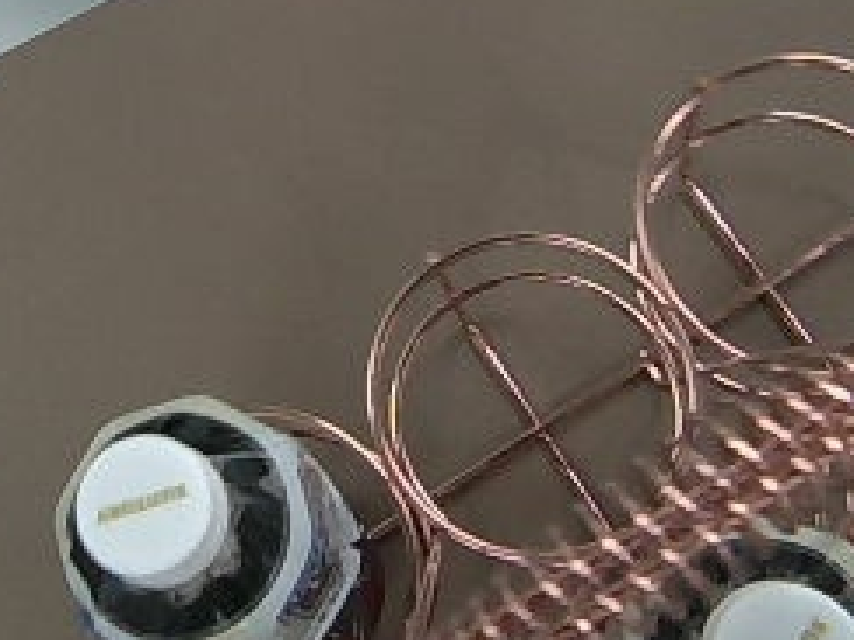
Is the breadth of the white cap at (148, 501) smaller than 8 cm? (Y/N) Y
